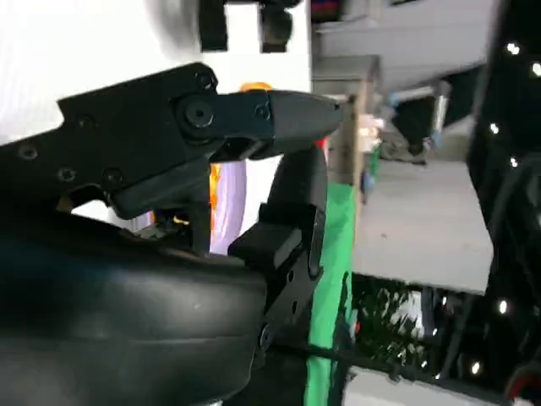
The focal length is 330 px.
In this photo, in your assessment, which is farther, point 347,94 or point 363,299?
point 363,299

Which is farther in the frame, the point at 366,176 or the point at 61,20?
the point at 366,176

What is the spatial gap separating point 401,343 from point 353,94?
9.955 ft

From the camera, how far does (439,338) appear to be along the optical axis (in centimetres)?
436.6

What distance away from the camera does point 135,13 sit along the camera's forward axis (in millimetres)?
246

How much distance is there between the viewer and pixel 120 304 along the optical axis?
0.181 feet

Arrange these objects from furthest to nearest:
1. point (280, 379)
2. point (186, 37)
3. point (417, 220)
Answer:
point (417, 220), point (280, 379), point (186, 37)

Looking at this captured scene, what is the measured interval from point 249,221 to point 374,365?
1.570ft

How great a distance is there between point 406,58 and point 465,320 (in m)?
3.315

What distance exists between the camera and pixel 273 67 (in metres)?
0.562

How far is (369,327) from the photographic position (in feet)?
12.016

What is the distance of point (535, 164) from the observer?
3176 millimetres

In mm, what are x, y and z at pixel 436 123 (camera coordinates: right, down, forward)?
(1126, -564, 2235)

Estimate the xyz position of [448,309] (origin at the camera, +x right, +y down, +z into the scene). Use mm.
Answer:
(2296, 1346, 4246)

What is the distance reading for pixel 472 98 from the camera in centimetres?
261.8

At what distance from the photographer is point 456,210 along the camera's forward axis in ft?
8.561

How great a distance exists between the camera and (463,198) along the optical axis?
8.864 ft

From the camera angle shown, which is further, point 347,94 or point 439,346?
point 439,346

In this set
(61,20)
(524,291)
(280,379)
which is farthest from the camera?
(524,291)

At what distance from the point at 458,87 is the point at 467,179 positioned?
79.6 centimetres

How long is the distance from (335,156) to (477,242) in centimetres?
126.8

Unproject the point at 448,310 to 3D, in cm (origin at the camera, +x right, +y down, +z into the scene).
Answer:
(229.6, 135.7, 424.5)

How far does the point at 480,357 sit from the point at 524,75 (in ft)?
11.041
